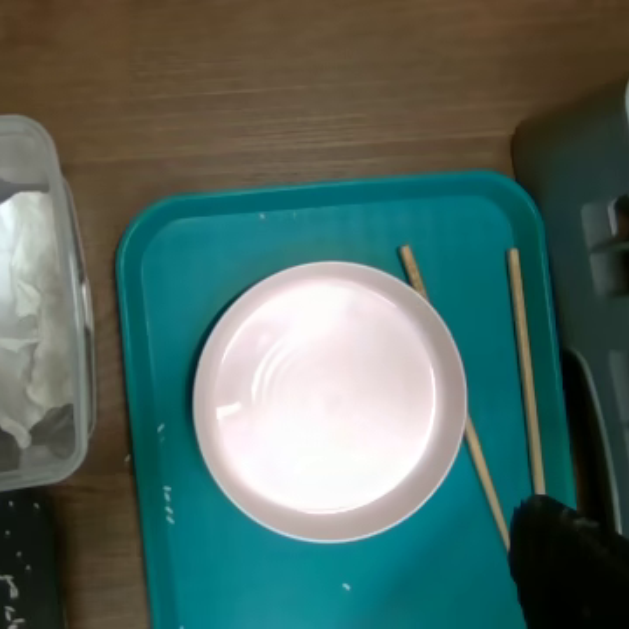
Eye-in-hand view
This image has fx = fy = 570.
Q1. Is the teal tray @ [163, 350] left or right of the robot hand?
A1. left

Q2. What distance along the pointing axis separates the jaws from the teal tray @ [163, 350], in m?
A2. ~0.266m

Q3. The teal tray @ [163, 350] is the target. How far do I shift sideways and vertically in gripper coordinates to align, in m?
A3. left 0.054m, down 0.118m

